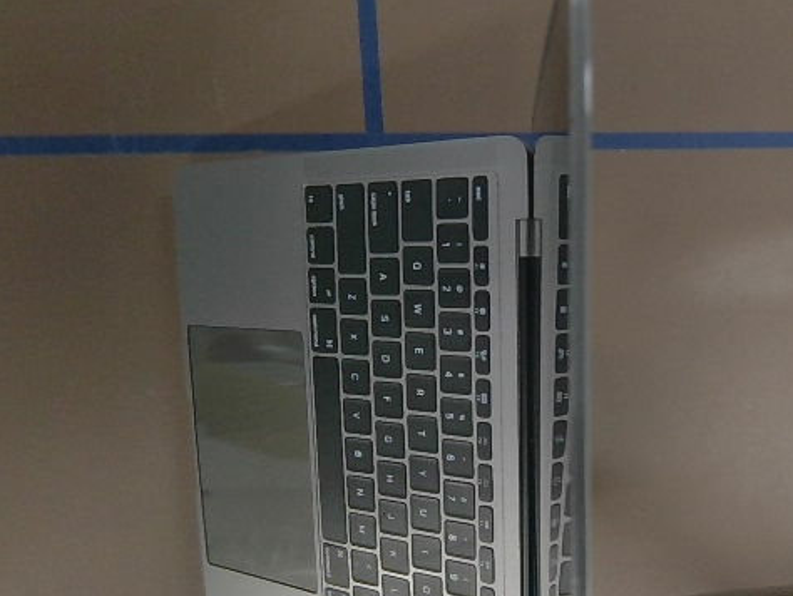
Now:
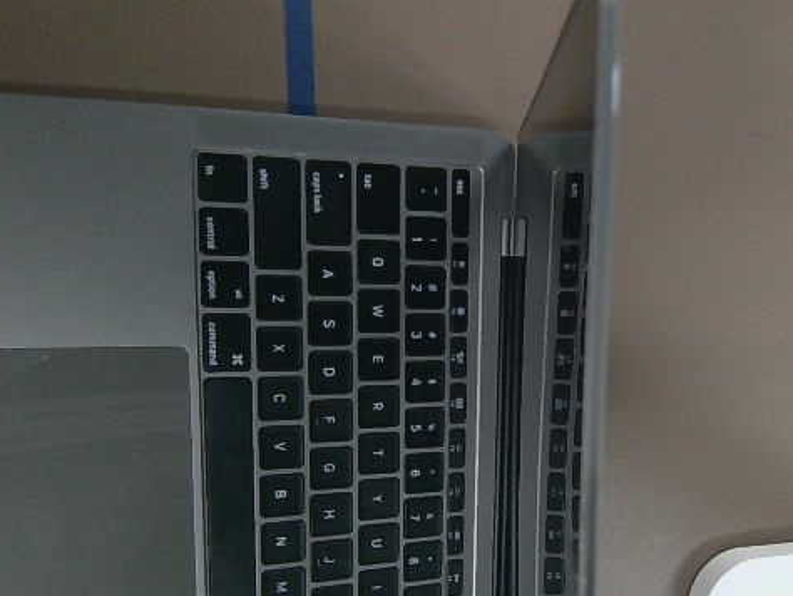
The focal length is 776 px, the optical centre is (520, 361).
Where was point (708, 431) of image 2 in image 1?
[668, 528]
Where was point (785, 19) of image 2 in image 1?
[729, 249]
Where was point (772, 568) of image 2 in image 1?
out of view
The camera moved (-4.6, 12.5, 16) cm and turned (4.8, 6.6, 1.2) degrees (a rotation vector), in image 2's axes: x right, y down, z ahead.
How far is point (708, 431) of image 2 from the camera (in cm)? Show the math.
In image 1: (668, 528)
Lens distortion: small
Without the rotation = (668, 528) rotated by (-4.8, -6.6, -1.2) degrees = (583, 592)
Shift in y = 592 - 431 = 161 px
Pixels from centre = 592 - 361 = 231 px
Depth = (focal length × move down - pixels from centre × move ahead) / shift = (776 × 12.5 - 231 × 16) / 161 = (9700 - 3696) / 161 = 6004 / 161 = 37.3 cm
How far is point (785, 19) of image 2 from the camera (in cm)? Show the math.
In image 1: (729, 249)
Lens distortion: small
Without the rotation = (729, 249) rotated by (-4.8, -6.6, -1.2) degrees = (633, 313)
Shift in y = 313 - 19 = 294 px
Pixels from centre = 313 - 361 = -48 px
Depth = (focal length × move down - pixels from centre × move ahead) / shift = (776 × 12.5 - (-48) × 16) / 294 = (9700 - (-768)) / 294 = 10468 / 294 = 35.6 cm
